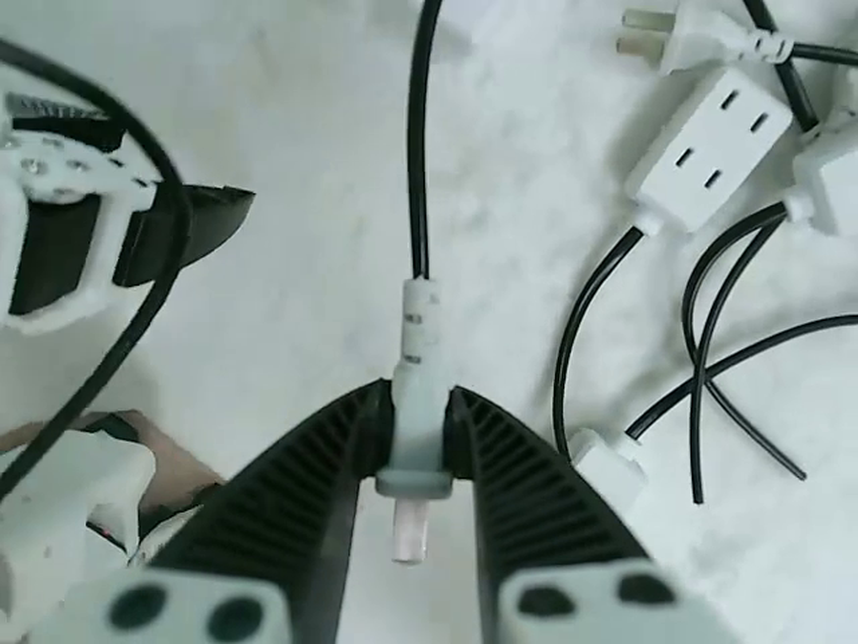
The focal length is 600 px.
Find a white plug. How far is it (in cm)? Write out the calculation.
Pixel: (731, 121)
Endpoints: (667, 125), (739, 185)
Apparent size = sqrt((739 - 667)^2 + (185 - 125)^2) = 94 px
Real size ≈ 3.0 cm
Depth = focal length * real size / apparent size = 600 * 3.0 / 94 = 19.1 cm
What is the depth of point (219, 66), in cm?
21.9
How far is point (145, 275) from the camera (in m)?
0.164
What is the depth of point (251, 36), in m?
0.216
